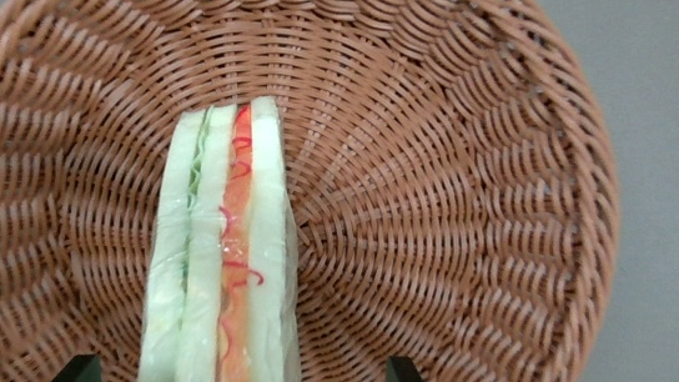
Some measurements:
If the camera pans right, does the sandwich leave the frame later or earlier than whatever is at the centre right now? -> earlier
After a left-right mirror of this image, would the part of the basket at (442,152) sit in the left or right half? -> left
